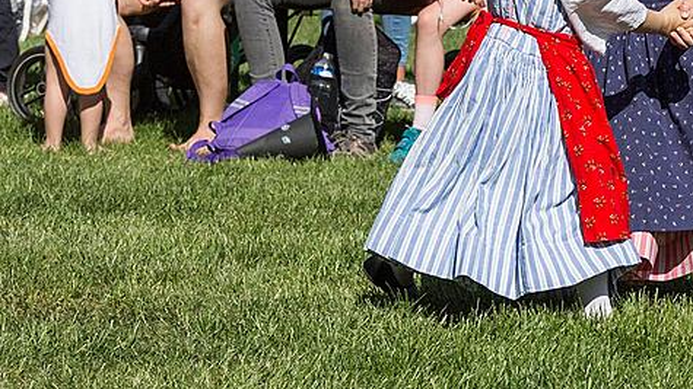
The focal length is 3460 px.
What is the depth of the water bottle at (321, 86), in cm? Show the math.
Opposite edges: (320, 50), (327, 130)
Physical span: about 34.6 cm
Span in the image = sqrt((327 - 320)^2 + (130 - 50)^2) = 80 px
Depth = focal length * physical span / span in the image = 3460 * 34.6 / 80 = 1496.5 cm
